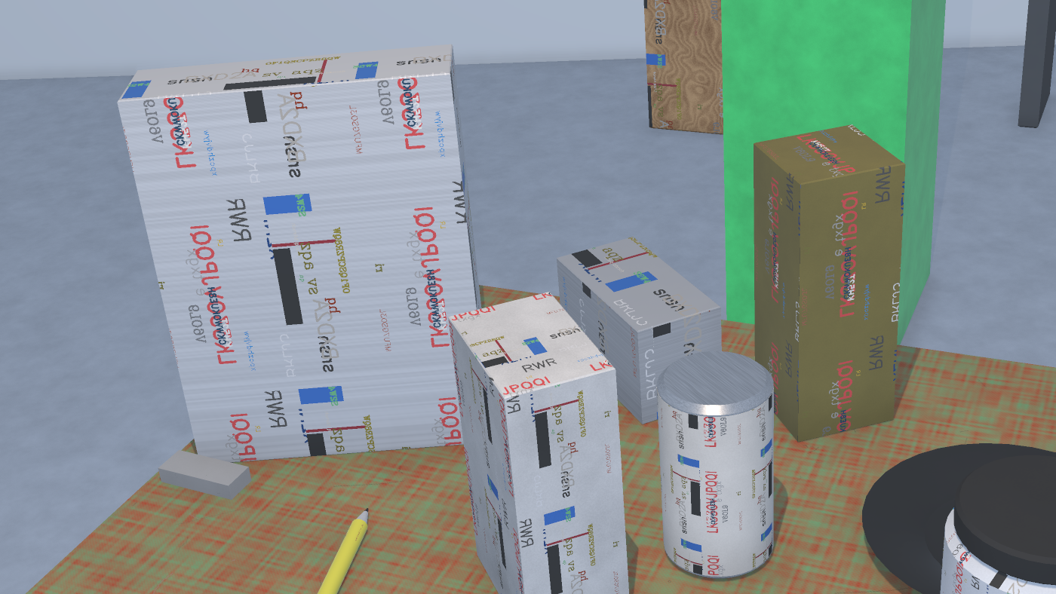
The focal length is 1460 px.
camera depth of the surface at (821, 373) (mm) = 954
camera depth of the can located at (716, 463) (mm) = 815
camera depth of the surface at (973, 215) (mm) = 2754
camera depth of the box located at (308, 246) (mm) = 929
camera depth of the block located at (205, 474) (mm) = 978
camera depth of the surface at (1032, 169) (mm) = 2907
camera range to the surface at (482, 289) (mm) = 1203
